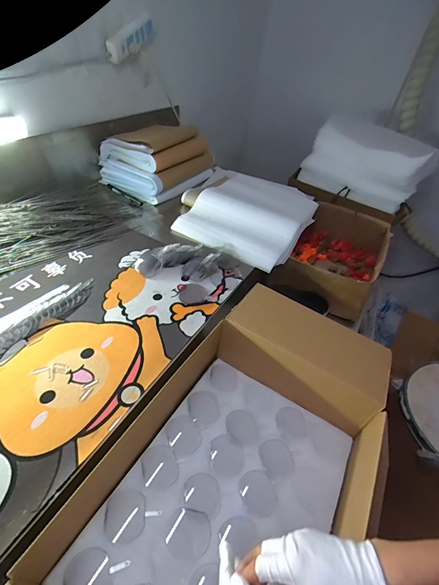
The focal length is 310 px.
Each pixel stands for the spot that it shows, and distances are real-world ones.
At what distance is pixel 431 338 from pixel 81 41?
5.547 ft

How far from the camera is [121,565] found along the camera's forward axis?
0.411m

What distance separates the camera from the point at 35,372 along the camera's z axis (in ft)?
1.608

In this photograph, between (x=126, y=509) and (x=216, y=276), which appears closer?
(x=126, y=509)

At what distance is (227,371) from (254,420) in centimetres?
11.2

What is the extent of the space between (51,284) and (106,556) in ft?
1.578

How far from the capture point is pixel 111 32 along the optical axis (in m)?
0.875

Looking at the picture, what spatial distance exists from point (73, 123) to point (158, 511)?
3.244 ft

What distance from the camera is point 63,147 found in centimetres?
97.1

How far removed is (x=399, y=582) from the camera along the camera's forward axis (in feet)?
0.970

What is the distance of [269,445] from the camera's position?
1.836ft

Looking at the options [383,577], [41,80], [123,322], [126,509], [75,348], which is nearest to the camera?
[383,577]

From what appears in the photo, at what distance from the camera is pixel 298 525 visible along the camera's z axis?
0.472 metres

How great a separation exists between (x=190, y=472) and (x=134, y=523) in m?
0.104

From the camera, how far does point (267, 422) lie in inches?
23.16

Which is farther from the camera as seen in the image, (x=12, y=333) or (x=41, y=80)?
(x=41, y=80)

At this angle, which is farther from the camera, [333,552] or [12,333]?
[12,333]

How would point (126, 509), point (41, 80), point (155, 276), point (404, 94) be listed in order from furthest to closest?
1. point (404, 94)
2. point (41, 80)
3. point (155, 276)
4. point (126, 509)

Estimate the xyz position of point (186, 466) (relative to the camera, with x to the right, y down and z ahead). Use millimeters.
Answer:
(-54, 287, 511)

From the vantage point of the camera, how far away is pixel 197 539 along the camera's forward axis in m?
0.444

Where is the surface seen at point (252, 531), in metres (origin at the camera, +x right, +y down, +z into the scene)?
(0.049, 0.356, 0.461)

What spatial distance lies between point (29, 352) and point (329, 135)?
1.222 m

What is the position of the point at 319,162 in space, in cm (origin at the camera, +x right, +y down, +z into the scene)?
(41.0, -53.2, 127.1)
